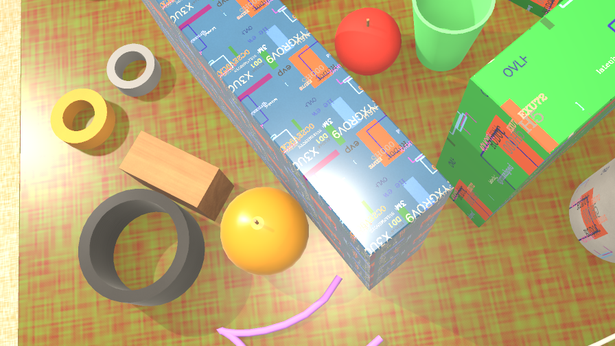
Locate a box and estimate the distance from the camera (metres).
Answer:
(311, 128), 0.319 metres

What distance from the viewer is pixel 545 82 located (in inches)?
12.44

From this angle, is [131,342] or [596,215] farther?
[131,342]

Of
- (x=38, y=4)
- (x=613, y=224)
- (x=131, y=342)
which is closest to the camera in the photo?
(x=613, y=224)

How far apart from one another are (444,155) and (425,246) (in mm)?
96

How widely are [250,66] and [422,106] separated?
0.250 meters

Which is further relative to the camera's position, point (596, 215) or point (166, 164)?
point (166, 164)

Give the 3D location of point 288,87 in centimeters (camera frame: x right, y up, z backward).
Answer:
(-1.1, 4.8, -32.7)

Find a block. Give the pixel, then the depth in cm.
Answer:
(178, 175), 48.3 cm

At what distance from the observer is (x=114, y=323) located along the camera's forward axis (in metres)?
0.512

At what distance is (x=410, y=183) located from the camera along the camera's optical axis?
11.98 inches

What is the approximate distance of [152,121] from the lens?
563 millimetres

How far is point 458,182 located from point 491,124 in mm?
130

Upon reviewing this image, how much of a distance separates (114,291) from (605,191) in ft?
1.266

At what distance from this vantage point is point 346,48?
51.3 cm

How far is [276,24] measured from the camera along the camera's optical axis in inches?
13.35

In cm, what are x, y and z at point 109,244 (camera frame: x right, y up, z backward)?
(-17.9, -6.4, -52.0)

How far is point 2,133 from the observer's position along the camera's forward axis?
1417mm

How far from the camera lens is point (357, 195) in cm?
30.5
